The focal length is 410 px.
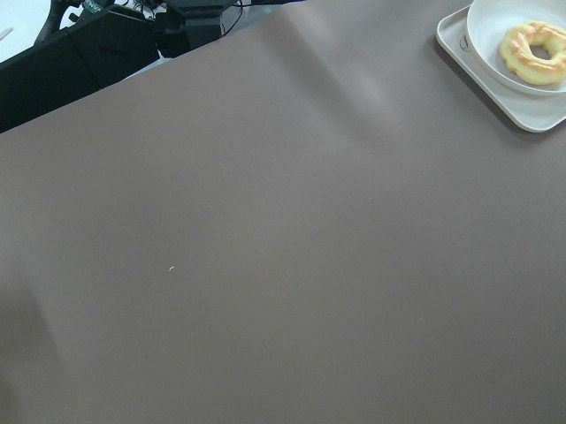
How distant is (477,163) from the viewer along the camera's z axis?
1.750ft

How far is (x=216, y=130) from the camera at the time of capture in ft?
1.76

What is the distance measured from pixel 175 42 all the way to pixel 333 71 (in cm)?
24.1

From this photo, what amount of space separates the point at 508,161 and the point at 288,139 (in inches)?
11.34

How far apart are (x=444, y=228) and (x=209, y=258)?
0.28 meters

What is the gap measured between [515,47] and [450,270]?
1.090 feet

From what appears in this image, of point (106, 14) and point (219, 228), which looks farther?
point (106, 14)

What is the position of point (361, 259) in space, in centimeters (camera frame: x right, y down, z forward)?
(9.1, 5.3, 48.2)

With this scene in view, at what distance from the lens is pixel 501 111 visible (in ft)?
1.85

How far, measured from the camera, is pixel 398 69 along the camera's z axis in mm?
583

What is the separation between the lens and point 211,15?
588 millimetres

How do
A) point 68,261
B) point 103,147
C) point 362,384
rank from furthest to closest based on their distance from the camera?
point 103,147
point 68,261
point 362,384

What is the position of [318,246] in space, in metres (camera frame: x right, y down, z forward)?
(0.042, 0.037, 0.486)

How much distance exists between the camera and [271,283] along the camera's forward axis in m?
0.47

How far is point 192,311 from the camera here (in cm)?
45.4

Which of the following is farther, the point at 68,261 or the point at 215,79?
the point at 215,79

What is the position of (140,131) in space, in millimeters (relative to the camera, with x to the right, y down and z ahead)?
(-185, -108, 532)

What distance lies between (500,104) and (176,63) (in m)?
0.45

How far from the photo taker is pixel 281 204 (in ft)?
1.65

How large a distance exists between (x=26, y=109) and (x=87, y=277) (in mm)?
275

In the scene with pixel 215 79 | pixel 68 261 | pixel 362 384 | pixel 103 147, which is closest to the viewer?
pixel 362 384

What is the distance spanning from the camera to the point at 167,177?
0.51m
